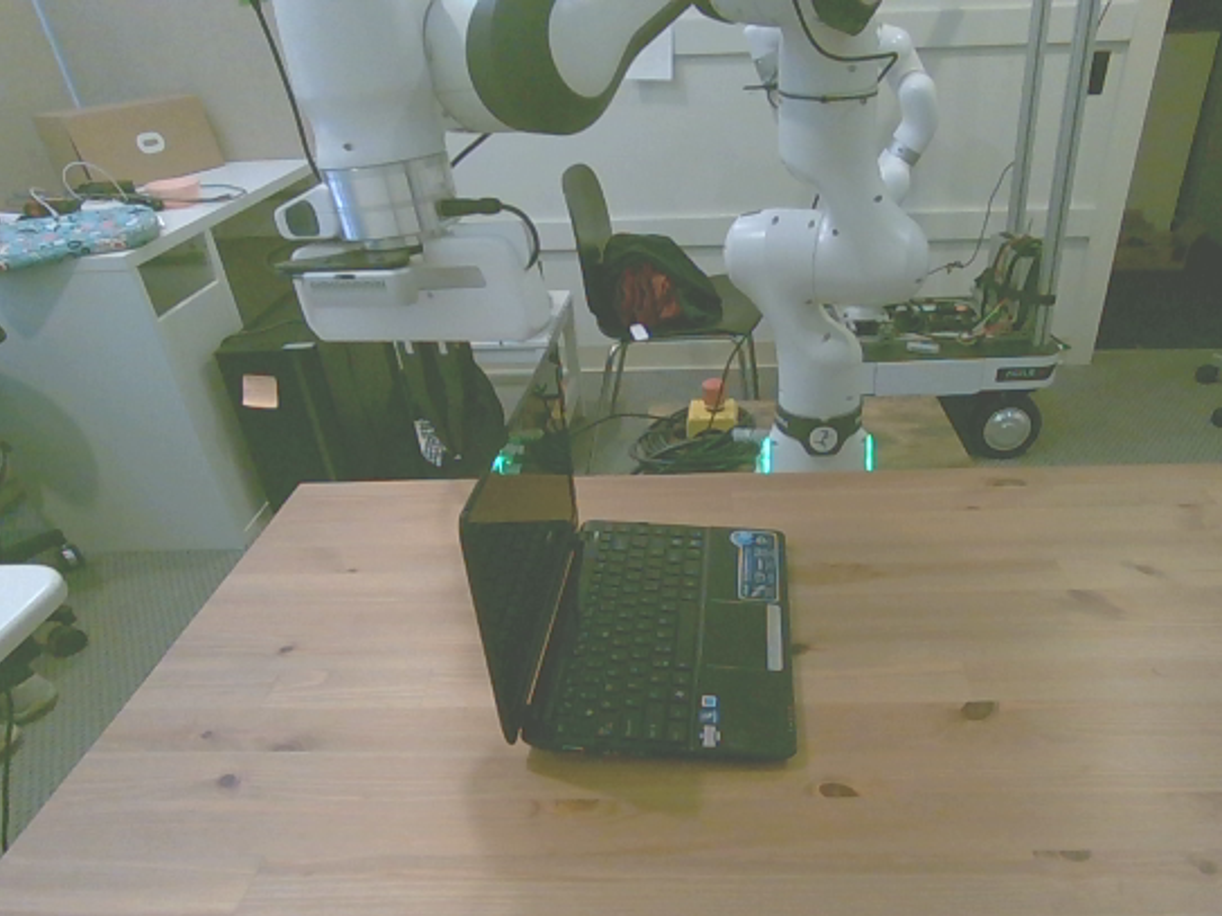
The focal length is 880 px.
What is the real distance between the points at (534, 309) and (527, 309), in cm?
0.9
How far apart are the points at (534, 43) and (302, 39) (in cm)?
14.2
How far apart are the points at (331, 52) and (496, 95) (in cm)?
9.9
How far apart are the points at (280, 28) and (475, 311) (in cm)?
20.2
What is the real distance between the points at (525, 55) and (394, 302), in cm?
20.0
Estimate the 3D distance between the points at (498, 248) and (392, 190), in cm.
7.7
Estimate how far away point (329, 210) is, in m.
0.601
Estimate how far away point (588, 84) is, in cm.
56.9
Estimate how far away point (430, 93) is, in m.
0.605
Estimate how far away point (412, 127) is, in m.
0.582
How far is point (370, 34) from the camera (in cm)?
54.3
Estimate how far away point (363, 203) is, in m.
0.586
